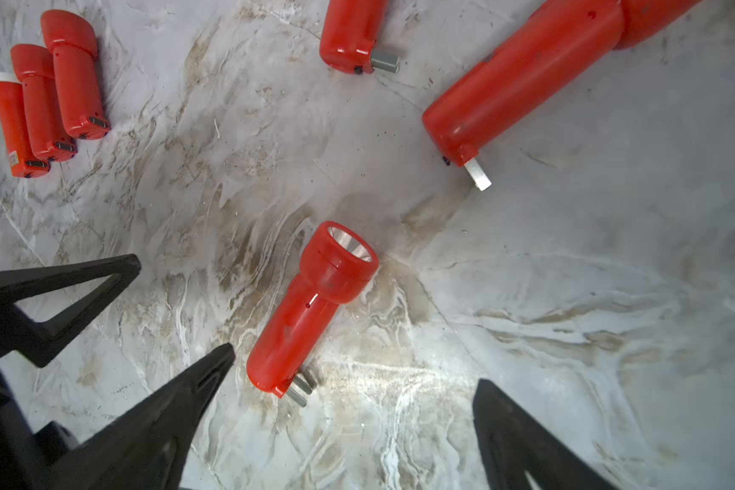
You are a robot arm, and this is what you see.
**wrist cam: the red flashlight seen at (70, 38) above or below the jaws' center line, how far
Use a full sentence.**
Seen from the wrist camera, the red flashlight seen at (70, 38) sits off the gripper axis vertically, at 12.6 cm up.

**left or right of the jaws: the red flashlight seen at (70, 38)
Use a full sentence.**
From the hand's current position, the red flashlight seen at (70, 38) is to the left.

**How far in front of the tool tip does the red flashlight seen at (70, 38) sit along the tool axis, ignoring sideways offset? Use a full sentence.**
The approach depth from the fingertips to the red flashlight seen at (70, 38) is about 29.5 cm.

